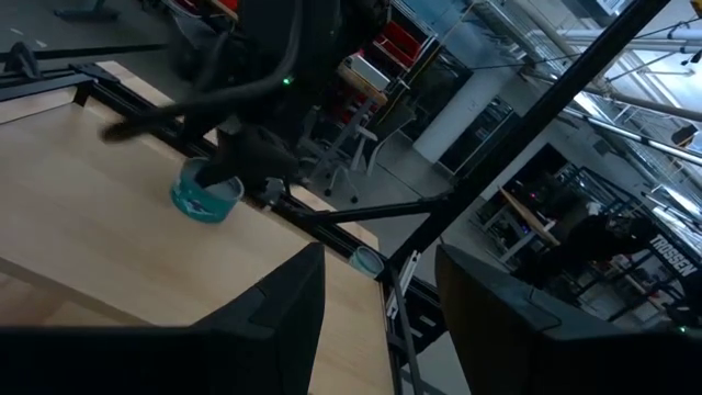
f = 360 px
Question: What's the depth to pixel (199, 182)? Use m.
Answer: ~0.336 meters

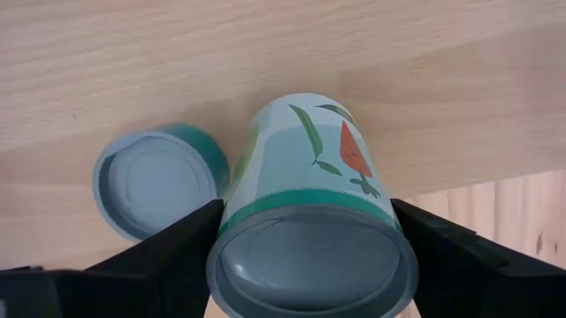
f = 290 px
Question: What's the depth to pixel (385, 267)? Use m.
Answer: ~0.084 meters

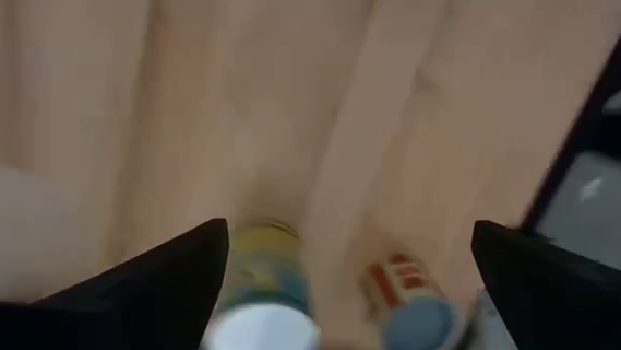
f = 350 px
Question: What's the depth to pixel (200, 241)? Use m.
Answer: ~0.087 meters

